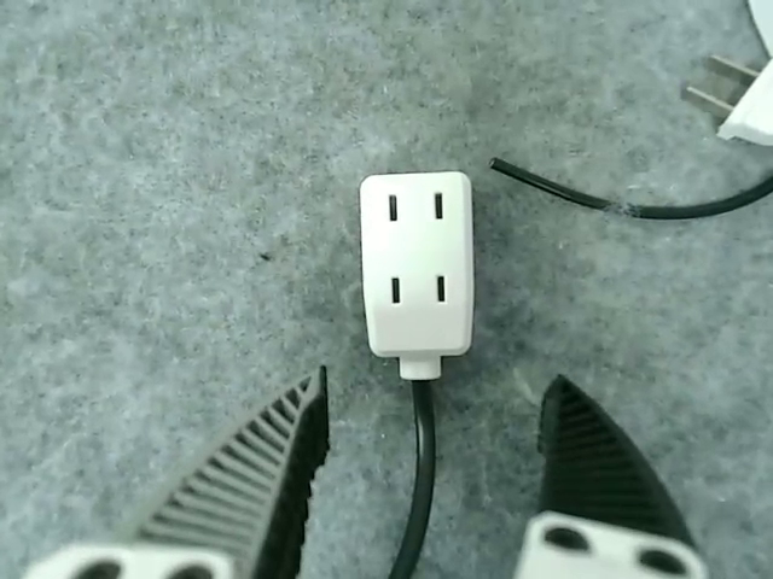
I'd like to know the width of the white two-socket outlet block seen at (417, 258). Answer: 2.9 cm.
Depth reading at the white two-socket outlet block seen at (417, 258)? Answer: 14.4 cm.
What's the end-to-end length of the white two-socket outlet block seen at (417, 258)? Answer: 5.7 cm.
